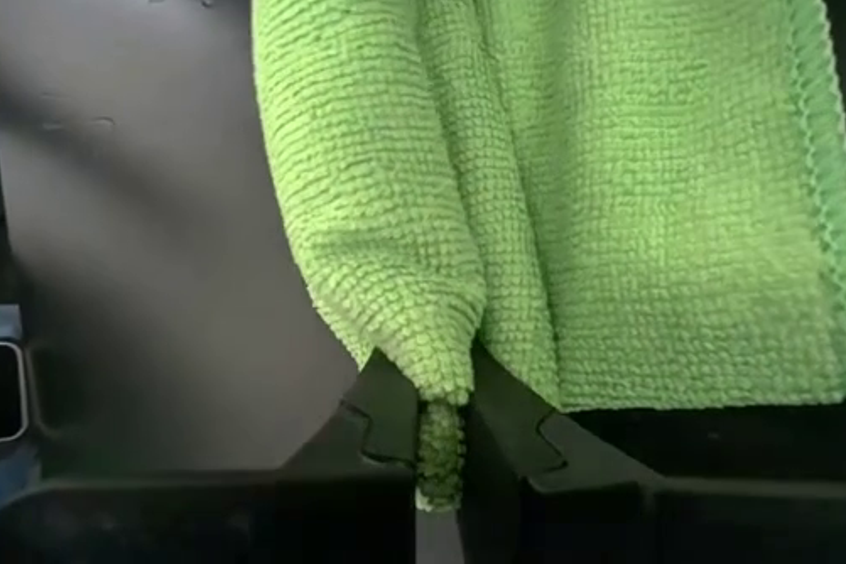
Lateral shift needed to align the end effector with the green cloth at <564, 181>? [cm] Leave out the unit. Positive means left.
Answer: -2.4
Quick check: fingertips to the green cloth at <564, 181>, along the approach axis, how far? [cm] Leave out the unit.
Answer: 1.0
In the eye-in-hand camera, how far vertically is the green cloth at <564, 181> from the gripper's approach line? [cm] Leave out the unit. Positive means down.
Answer: -3.3
